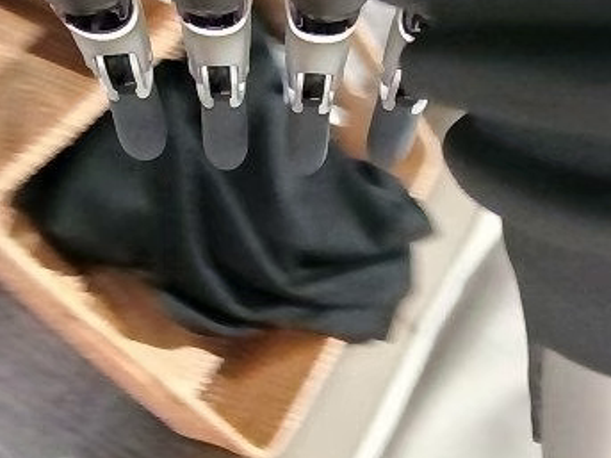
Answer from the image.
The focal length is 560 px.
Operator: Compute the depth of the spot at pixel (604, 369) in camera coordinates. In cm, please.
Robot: 7.5
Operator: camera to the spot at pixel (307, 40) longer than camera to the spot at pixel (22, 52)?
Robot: no
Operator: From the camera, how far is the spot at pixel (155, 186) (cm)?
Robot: 42.3
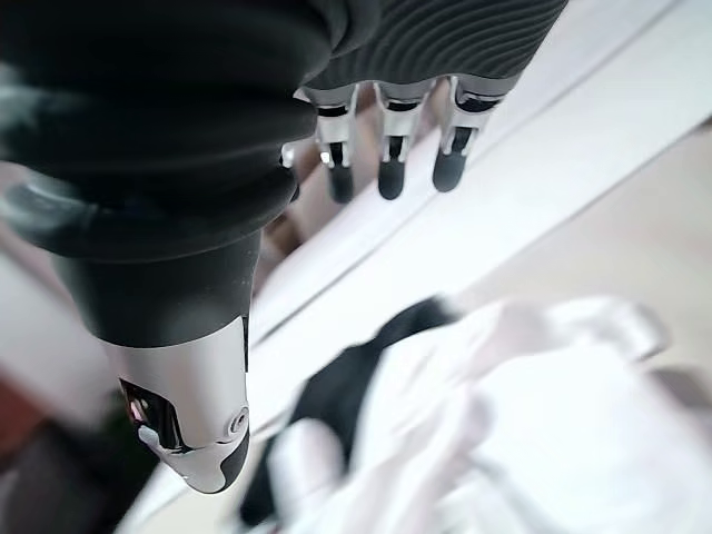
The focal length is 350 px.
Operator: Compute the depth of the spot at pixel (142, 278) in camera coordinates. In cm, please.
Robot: 6.9
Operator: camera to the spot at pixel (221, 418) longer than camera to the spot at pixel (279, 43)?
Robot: yes
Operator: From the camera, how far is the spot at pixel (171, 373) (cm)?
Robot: 8.4
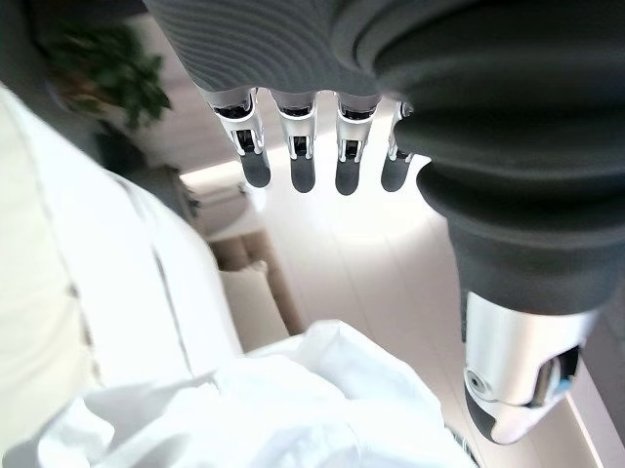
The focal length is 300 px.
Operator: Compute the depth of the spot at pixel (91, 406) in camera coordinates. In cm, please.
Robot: 16.2
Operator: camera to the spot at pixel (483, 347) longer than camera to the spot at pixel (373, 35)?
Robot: yes
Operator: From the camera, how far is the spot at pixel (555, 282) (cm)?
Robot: 6.5
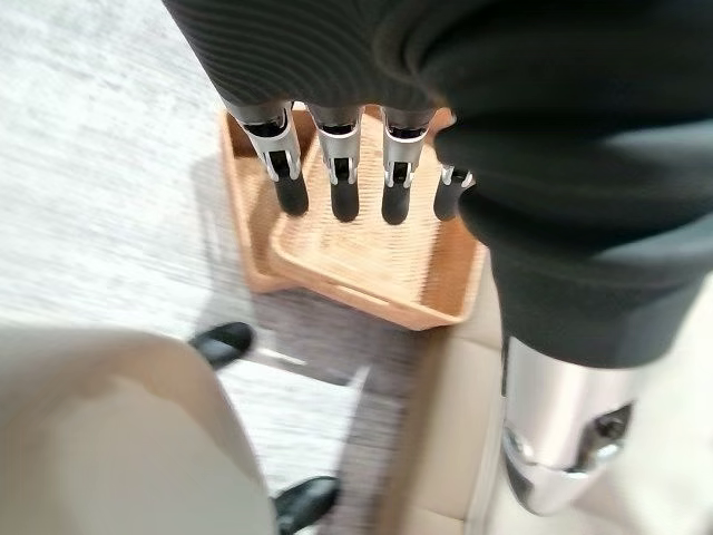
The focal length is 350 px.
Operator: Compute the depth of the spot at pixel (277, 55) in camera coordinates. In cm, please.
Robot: 7.2
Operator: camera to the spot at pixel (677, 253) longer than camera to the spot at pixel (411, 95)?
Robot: no
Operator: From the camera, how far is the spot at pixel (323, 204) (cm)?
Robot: 56.7
